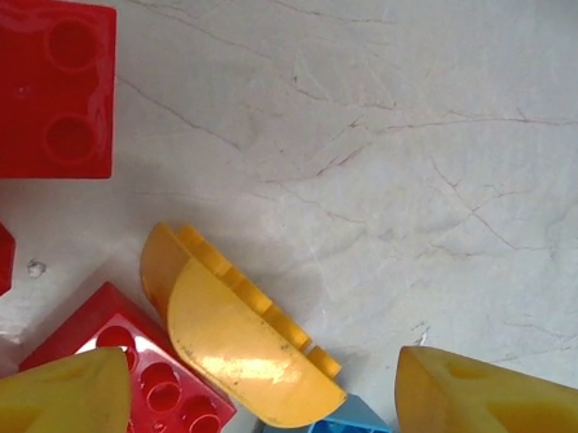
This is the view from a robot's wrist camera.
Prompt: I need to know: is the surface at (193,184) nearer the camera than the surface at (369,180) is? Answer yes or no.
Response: Yes.

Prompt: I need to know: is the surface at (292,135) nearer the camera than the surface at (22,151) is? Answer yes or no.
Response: No.

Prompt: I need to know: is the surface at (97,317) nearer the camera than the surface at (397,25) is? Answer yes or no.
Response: Yes.

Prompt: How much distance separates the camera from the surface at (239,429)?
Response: ~6.7 inches.

